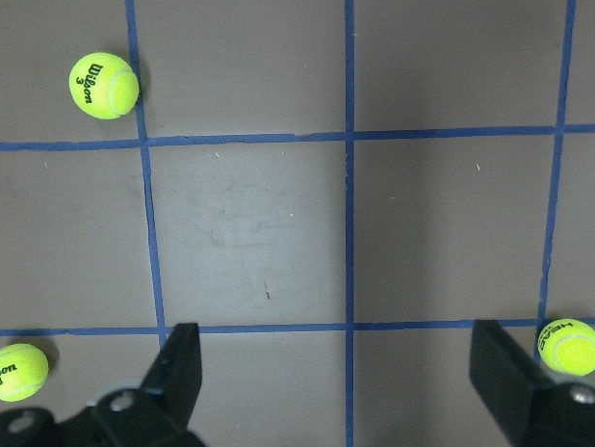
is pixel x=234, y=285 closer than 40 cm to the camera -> no
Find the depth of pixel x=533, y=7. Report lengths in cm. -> 48.2 cm
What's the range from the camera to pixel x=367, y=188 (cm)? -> 52.8 cm
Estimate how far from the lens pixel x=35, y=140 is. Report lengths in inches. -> 20.6 in
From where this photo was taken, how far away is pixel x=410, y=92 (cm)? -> 50.4 cm
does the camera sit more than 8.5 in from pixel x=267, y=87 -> yes
